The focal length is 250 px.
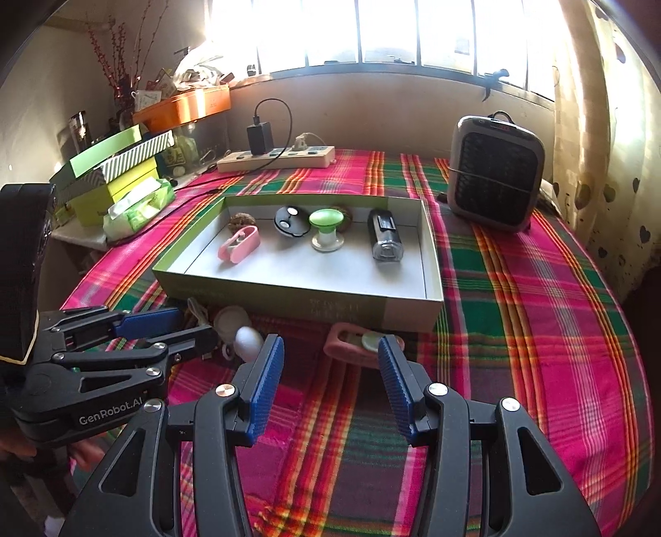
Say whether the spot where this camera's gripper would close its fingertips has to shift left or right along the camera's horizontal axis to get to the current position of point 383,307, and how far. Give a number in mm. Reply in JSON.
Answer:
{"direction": "right", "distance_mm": 34}

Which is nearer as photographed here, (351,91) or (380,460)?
(380,460)

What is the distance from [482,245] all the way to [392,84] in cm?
46.5

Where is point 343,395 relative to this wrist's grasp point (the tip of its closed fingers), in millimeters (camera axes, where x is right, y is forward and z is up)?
(8, 16, -37)

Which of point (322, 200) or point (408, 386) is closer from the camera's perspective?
point (408, 386)

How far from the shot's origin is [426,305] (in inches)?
5.95

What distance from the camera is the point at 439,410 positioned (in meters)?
0.069

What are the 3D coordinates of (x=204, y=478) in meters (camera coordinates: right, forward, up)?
(-0.029, 0.040, -0.047)

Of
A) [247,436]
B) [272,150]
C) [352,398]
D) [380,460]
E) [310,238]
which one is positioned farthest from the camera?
[272,150]

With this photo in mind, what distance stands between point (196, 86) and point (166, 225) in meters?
0.380

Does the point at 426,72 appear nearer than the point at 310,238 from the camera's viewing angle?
No

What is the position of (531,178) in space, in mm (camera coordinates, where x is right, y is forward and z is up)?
(224, 198, 109)

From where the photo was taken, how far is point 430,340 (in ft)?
0.553

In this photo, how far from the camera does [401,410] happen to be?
0.255ft

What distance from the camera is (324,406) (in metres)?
0.141

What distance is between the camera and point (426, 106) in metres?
0.464

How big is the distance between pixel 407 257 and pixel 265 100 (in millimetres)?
622

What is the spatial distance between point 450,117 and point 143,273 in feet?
2.185

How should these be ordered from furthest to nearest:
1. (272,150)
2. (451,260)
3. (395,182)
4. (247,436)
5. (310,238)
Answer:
(272,150)
(395,182)
(310,238)
(451,260)
(247,436)

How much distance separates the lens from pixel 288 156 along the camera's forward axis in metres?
0.443

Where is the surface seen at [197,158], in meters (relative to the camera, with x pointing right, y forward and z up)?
(-0.339, 0.546, 0.308)

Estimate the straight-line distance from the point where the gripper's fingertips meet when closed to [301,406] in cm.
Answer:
4.8

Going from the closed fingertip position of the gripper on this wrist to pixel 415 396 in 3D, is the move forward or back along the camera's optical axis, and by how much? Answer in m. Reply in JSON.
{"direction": "back", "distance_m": 0.056}

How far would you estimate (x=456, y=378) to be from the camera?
14.5 centimetres

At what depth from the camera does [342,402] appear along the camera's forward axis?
143mm

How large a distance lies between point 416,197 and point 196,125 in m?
0.552

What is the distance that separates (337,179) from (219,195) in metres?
0.202
